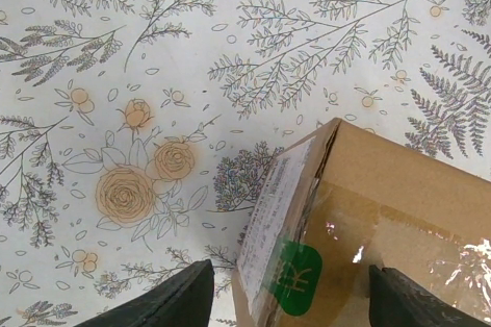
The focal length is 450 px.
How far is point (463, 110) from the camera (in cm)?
34.7
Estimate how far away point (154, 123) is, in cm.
30.6
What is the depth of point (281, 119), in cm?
32.2
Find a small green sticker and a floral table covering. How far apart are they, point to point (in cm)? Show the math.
Small green sticker: pixel (291, 286), depth ≈ 14.7 cm
Floral table covering: pixel (83, 97), depth ≈ 29.7 cm
Difference in the image plane ≈ 17.5 cm
Depth difference = 29.7 − 14.7 = 15.0 cm
Total distance = √(difference in the image plane² + depth difference²) = √(17.5² + 15.0²) = 23.0 cm
